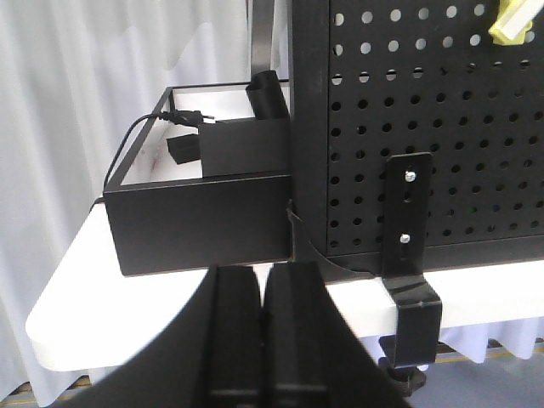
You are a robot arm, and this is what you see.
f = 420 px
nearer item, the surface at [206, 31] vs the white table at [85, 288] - The white table at [85, 288]
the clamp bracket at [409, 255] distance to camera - 288 millimetres
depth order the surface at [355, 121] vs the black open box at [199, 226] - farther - The black open box at [199, 226]
